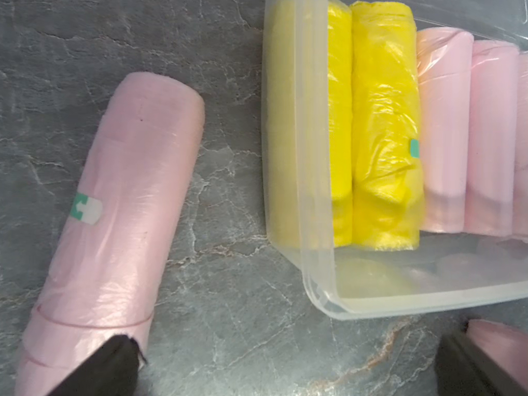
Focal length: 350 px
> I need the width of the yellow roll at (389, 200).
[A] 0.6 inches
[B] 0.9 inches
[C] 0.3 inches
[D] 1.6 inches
D
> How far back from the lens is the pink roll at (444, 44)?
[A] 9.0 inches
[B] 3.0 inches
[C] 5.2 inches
A
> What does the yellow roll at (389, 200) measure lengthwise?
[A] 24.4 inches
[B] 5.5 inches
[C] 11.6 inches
B
